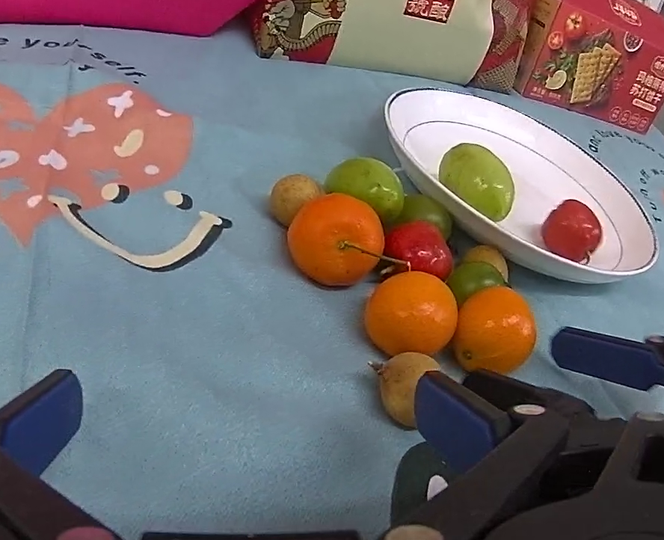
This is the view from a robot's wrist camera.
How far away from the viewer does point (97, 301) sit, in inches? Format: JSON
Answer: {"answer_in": 7.3}
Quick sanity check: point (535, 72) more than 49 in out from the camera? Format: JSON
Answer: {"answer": false}
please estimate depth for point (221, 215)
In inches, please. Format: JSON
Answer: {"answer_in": 9.9}
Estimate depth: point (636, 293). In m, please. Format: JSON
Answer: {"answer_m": 0.316}
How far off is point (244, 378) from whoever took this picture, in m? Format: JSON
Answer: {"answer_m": 0.184}
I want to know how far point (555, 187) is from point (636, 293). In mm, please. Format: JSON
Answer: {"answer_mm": 110}
